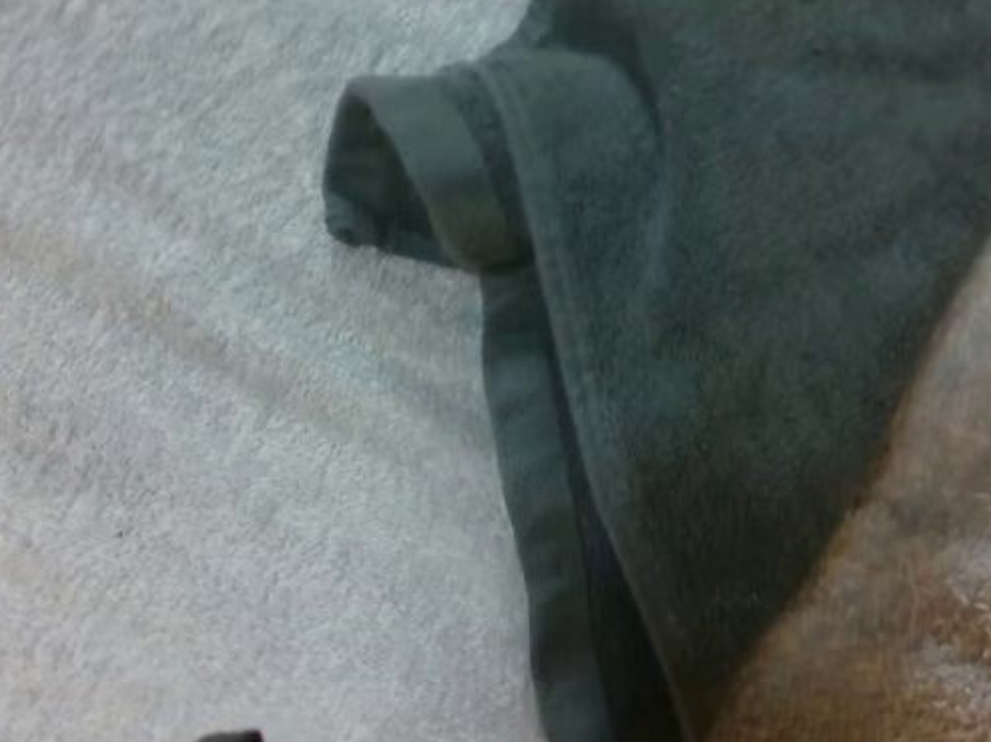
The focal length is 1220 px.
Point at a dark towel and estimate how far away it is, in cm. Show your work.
Pixel: (723, 177)
Edges: (337, 108), (899, 400)
Apparent size = √((899 - 337)² + (400 - 108)²) = 633 px
Real size ≈ 17.7 cm
Distance from the camera = focal length · real size / apparent size = 1220 · 17.7 / 633 = 34.1 cm
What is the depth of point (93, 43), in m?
0.367
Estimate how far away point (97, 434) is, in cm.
35.3
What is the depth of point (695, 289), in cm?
31.4
